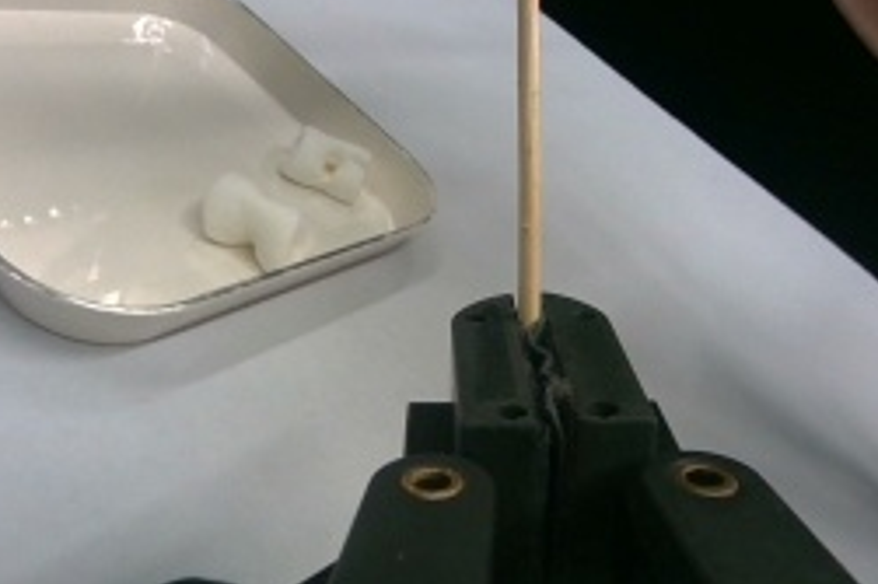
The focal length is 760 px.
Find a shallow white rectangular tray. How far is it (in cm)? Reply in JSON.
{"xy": [61, 82], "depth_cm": 23.7}
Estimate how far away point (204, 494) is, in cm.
16.5
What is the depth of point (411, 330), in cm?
23.7
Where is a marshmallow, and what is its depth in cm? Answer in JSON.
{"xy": [323, 162], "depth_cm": 25.8}
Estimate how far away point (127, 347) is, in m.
0.18
